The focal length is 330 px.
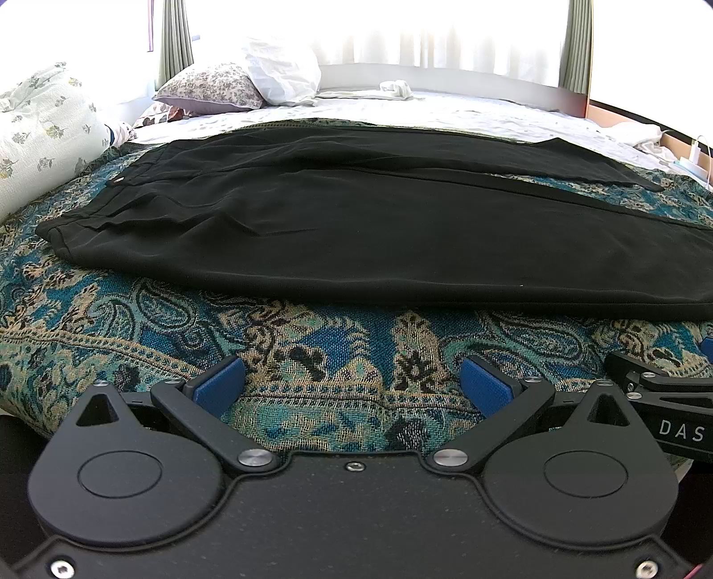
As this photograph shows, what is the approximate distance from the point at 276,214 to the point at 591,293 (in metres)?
0.237

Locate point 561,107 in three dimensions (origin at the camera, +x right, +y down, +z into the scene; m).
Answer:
(1.192, -0.999, 1.450)

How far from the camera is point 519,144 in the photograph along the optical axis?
1.816 feet

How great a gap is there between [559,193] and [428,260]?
0.239 metres

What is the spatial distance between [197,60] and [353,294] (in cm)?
196.5

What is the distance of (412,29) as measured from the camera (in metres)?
1.330

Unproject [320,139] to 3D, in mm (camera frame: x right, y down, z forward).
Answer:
(-52, -212, 468)

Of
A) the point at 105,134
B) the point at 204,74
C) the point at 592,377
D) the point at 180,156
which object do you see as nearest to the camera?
the point at 592,377

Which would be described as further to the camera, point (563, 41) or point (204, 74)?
point (563, 41)

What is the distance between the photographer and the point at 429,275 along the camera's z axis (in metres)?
0.195

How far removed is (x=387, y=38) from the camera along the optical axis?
4.531ft

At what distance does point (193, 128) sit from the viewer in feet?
2.593

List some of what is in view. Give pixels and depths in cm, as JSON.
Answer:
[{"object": "unfolded pants", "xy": [379, 232], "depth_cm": 23.6}]

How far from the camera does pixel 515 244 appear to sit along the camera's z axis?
226 mm

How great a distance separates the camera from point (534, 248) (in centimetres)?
22.3

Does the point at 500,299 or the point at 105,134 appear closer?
the point at 500,299

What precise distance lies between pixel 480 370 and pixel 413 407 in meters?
0.030

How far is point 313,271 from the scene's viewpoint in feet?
0.651
